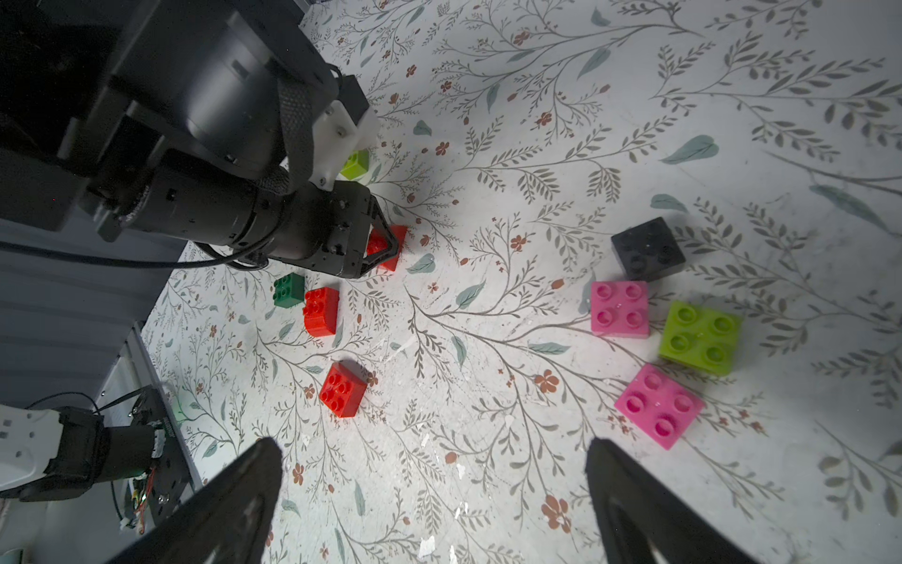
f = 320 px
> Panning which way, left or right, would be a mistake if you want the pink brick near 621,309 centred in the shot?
Left
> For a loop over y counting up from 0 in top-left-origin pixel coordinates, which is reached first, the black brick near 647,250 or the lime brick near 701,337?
The black brick
